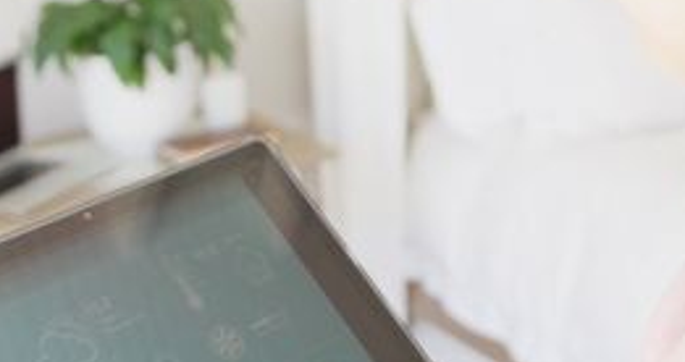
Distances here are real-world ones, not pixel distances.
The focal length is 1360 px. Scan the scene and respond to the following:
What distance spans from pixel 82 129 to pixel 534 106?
0.88 metres

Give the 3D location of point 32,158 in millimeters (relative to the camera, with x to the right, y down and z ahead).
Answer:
(-548, -40, 2384)

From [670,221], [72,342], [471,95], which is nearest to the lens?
[72,342]

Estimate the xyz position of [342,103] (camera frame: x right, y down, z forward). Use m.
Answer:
(0.00, -0.15, 2.68)

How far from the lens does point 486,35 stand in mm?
2442

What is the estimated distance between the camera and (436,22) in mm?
2498

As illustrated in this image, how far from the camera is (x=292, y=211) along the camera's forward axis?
35.8 inches

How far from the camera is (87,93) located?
7.78ft

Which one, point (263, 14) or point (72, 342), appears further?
point (263, 14)

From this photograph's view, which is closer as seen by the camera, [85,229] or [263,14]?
[85,229]

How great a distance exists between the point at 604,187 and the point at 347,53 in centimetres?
65

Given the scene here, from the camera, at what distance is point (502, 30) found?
2.42m

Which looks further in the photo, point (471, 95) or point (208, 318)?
point (471, 95)

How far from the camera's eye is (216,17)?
7.61 feet

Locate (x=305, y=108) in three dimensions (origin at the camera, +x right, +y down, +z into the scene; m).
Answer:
(-0.08, -0.16, 3.01)

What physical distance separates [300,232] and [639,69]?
5.18 feet

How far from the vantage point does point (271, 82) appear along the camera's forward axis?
294cm

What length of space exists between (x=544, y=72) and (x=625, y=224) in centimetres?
40

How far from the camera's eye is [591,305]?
213cm

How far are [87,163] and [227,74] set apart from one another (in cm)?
33

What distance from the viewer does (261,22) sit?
2870mm

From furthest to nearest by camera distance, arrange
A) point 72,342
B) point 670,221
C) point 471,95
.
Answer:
point 471,95, point 670,221, point 72,342

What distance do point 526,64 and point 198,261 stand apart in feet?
5.33
